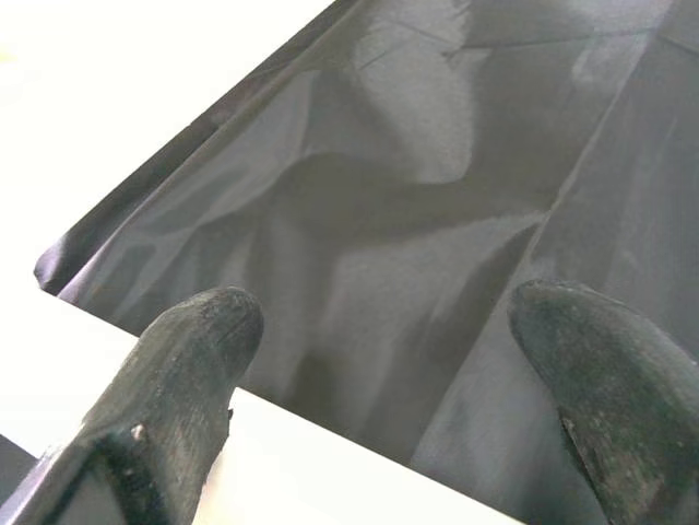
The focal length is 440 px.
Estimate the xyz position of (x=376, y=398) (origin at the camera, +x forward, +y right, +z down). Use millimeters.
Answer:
(122, 8, 40)

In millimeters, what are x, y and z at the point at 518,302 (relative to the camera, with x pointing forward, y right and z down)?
(98, 38, 10)

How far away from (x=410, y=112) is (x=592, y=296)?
15.8 centimetres

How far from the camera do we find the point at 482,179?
18.7cm

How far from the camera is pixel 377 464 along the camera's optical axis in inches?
3.98

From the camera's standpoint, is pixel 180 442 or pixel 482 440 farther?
pixel 482 440

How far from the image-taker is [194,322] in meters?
0.075

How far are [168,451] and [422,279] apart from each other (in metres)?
0.105

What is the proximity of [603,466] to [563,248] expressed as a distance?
0.099 meters

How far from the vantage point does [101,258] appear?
0.502 feet

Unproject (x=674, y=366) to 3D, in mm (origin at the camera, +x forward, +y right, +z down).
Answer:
(62, 46, 16)

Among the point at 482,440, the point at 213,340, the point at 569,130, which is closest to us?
the point at 213,340

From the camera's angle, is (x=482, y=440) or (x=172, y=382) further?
(x=482, y=440)

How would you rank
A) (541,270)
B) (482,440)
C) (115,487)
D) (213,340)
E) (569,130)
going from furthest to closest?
(569,130) → (541,270) → (482,440) → (213,340) → (115,487)

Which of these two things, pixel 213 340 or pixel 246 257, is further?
pixel 246 257

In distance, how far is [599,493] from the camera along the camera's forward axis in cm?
7.4

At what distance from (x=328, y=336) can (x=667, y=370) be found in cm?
9.4

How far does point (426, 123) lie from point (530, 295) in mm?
140

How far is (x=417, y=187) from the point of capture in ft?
0.618

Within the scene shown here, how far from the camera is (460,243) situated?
0.162m

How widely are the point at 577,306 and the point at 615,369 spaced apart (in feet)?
0.043

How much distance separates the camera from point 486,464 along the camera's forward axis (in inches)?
4.09

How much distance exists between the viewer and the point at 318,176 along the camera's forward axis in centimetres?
19.4
